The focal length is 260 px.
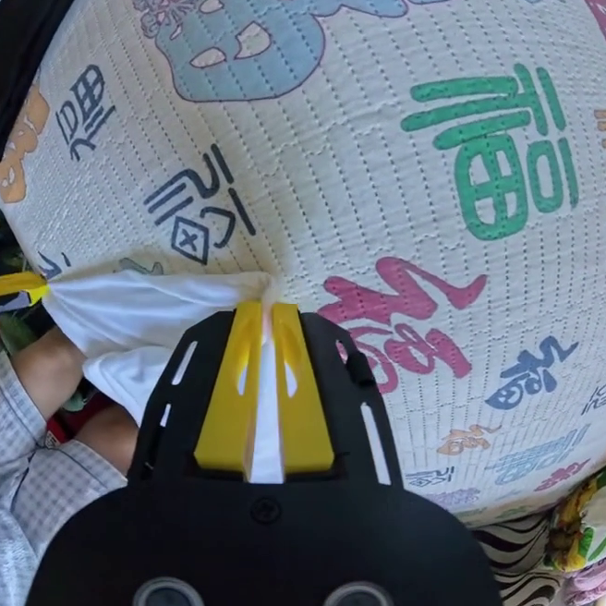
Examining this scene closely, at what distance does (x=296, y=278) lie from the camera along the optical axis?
0.17 m

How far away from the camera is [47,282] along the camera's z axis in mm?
234

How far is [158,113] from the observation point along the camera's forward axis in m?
0.12

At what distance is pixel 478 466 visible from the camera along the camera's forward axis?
0.878 feet

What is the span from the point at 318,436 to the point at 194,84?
18.3cm

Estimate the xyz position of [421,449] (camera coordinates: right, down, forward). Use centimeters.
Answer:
(14.1, 16.5, 25.6)

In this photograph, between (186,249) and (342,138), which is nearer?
(342,138)

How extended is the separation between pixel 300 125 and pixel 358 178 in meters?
0.04

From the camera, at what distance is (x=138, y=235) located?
0.573 ft

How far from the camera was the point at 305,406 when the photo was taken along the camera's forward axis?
2.86 inches

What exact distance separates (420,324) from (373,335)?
0.03 m

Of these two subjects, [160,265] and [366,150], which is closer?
[366,150]

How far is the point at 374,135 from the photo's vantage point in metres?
0.12

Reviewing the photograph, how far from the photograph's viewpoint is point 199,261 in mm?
178

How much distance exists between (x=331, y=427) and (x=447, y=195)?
0.436 ft

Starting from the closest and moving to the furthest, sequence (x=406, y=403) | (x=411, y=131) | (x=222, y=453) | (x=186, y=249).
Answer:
(x=222, y=453), (x=411, y=131), (x=186, y=249), (x=406, y=403)

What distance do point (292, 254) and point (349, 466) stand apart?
0.13 metres

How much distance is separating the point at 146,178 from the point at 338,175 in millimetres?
130

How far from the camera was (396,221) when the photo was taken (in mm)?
141

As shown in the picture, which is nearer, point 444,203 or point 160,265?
point 444,203

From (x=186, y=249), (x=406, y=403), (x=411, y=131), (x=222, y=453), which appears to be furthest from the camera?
(x=406, y=403)

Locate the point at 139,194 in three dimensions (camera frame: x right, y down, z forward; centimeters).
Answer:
(-11.7, -8.1, 15.5)

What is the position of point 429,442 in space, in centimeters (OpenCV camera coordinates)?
(14.3, 15.0, 24.6)
